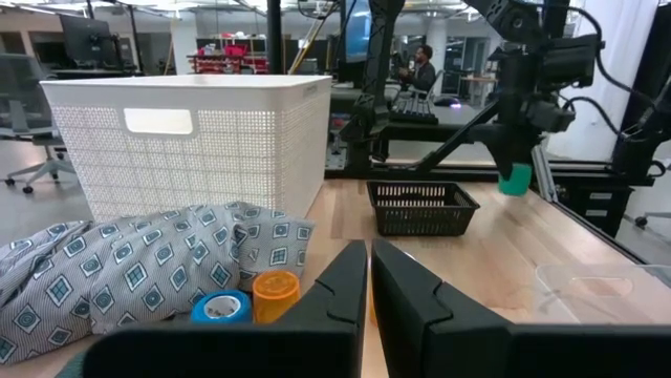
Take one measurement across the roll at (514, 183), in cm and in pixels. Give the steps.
Physical size ≈ 6.2 cm
Edge pixels: (513, 196), (516, 162)
Apparent size = √((516 - 513)² + (196 - 162)²) = 34 px
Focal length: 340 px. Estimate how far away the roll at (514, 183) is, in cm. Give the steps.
Depth = focal length · physical size / apparent size = 340 · 6.2 / 34 = 62.0 cm
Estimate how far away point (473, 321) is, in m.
0.058
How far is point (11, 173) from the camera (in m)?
3.133
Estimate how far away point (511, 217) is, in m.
0.594
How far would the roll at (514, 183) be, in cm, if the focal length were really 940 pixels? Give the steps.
Depth = focal length · physical size / apparent size = 940 · 6.2 / 34 = 171.4 cm
